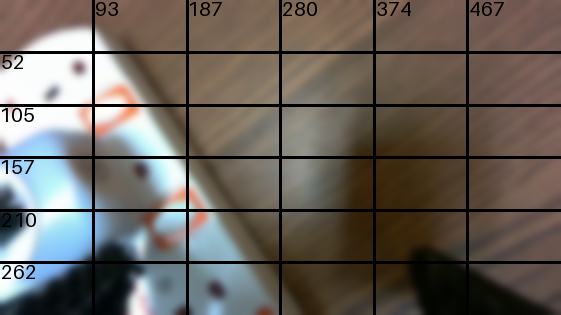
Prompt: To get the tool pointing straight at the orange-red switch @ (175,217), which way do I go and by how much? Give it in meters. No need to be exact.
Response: 0.04 meters left, 0.00 meters up

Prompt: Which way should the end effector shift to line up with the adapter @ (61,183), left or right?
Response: Left

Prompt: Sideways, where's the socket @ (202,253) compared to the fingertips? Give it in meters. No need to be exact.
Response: 0.03 meters left

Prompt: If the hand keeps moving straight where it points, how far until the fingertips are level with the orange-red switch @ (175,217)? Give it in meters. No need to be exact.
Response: About 0.02 meters

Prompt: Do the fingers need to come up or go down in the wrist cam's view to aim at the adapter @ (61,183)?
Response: Up

